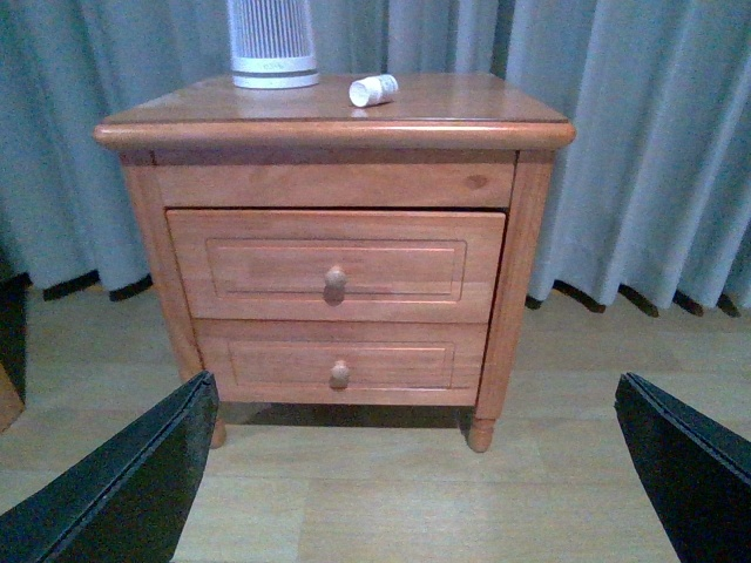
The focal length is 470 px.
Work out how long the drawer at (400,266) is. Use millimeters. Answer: about 378 millimeters
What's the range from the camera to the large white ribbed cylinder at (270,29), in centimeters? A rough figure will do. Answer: about 63 centimeters
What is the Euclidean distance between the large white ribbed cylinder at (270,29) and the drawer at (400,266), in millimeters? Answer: about 374 millimeters
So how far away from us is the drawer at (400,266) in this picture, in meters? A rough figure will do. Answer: about 0.56 meters
